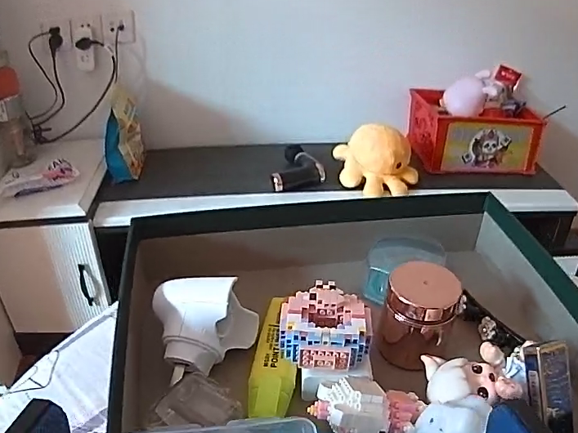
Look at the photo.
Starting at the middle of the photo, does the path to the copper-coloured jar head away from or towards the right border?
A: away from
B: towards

B

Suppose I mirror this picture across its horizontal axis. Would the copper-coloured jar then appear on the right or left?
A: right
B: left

A

